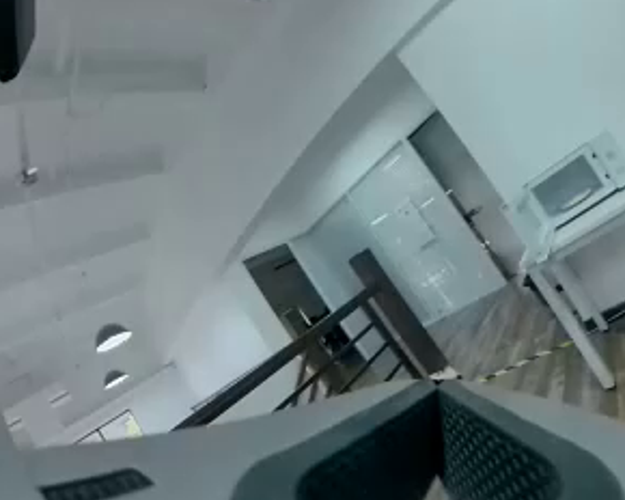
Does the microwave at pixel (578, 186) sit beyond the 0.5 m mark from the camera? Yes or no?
Yes.
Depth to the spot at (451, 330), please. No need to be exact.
3.8 m.
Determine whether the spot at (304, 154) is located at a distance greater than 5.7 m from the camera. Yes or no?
No.
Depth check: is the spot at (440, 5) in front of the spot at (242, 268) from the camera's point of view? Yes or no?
Yes.
